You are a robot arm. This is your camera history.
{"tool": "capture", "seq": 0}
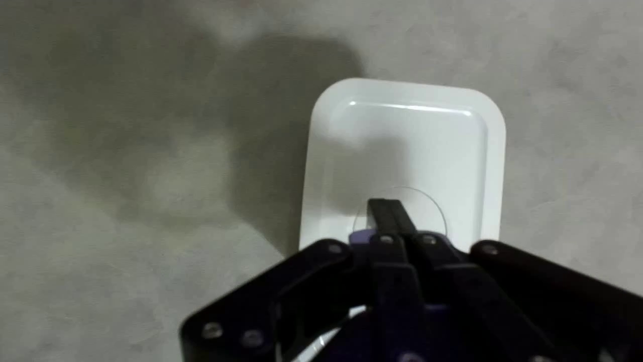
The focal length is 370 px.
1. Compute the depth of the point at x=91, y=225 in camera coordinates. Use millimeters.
Roughly 336 mm.
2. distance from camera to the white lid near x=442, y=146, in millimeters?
Roughly 195 mm.
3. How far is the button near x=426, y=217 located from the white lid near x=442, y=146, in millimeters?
Roughly 38 mm.
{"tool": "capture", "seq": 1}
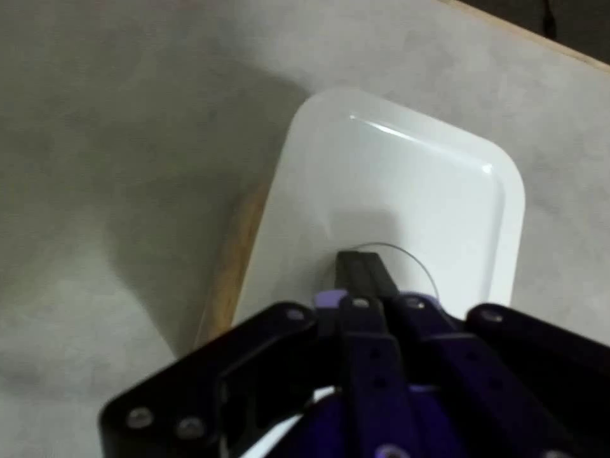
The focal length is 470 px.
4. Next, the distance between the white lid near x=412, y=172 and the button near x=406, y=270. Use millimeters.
Roughly 39 mm.
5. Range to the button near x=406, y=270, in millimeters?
Roughly 183 mm.
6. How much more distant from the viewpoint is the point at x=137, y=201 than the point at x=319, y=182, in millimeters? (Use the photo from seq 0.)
Roughly 150 mm.
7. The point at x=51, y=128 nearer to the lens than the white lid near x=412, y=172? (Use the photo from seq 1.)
No.
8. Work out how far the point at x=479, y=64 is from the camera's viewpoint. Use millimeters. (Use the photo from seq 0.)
Roughly 363 mm.
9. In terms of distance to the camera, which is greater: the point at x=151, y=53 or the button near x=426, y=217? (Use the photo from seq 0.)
The point at x=151, y=53.
